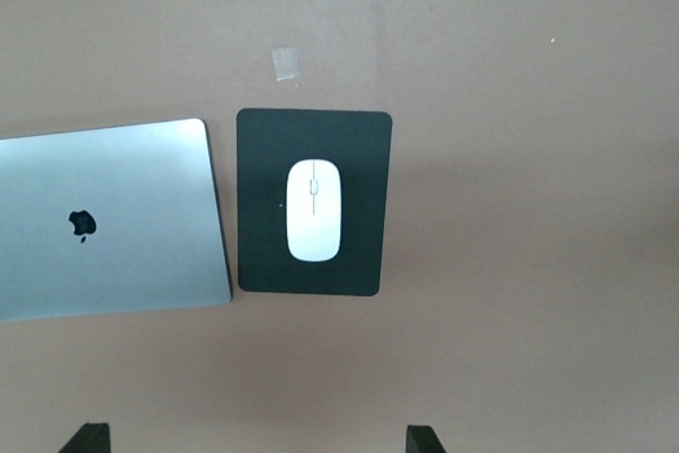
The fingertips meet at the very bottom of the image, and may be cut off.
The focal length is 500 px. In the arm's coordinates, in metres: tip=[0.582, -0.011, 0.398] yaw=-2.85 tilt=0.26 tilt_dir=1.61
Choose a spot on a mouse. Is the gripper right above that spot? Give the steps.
Mouse: pixel (314, 183)
Where the gripper would land: (304, 182)
Error right in the picture ≈ 0.011 m
Error up in the picture ≈ 0.000 m
Picture right, in the arm's axes = (cos(yaw), sin(yaw)) = (cos(-2.85), sin(-2.85)) = (-0.958, -0.287)
Picture up, in the arm's axes = (-sin(yaw), cos(yaw)) = (0.287, -0.958)
Move = error right × picture right + error up × picture up = 0.011 × (-0.958, -0.287) + 0.000 × (0.287, -0.958) = (-0.011, -0.003) m
Target = tip + move = (0.582, -0.011) + (-0.011, -0.003) = (0.571, -0.014) m
Length of the move = √((-0.011)² + (-0.003)²) = 0.011 m
Lined up (within 0.02 m)? 0.011 < 0.02, so yes
